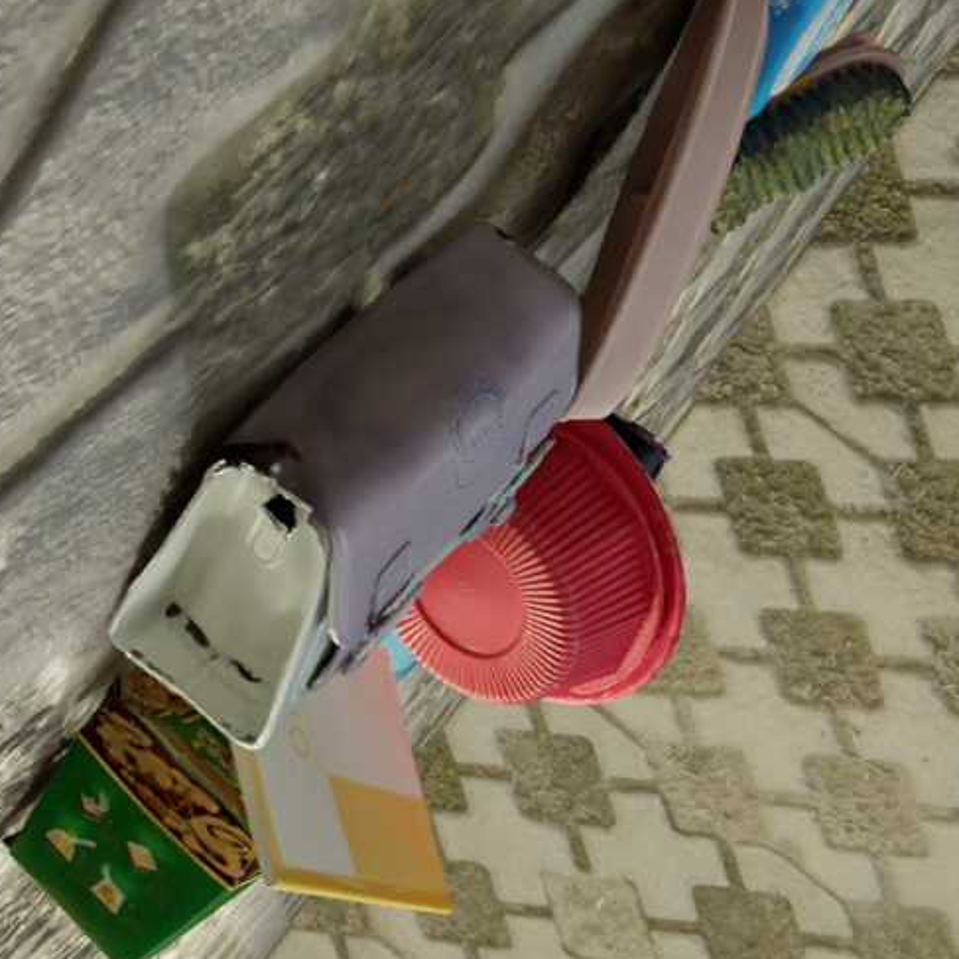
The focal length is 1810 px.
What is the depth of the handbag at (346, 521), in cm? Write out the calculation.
Edge pixels: (568, 282), (164, 687)
Actual size ≈ 23.6 cm
Apparent size = √((568 - 164)² + (687 - 282)²) = 572 px
Depth = focal length × actual size / apparent size = 1810 × 23.6 / 572 = 74.7 cm
